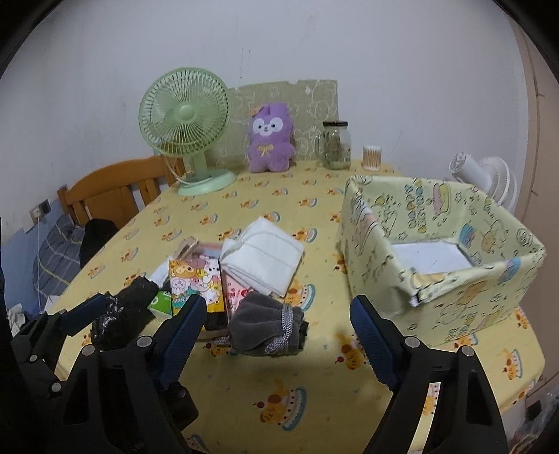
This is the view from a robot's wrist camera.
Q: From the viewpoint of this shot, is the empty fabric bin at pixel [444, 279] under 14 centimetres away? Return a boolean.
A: True
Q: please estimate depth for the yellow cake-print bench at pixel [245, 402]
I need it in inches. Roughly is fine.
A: Around 5 inches
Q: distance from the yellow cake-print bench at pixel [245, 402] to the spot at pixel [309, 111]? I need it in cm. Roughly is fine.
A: Around 71 centimetres
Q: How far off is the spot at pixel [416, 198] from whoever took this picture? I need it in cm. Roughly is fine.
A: Around 21 centimetres
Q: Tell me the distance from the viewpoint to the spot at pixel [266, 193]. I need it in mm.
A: Around 456 millimetres
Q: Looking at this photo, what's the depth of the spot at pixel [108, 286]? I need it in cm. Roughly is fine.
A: Around 25 centimetres
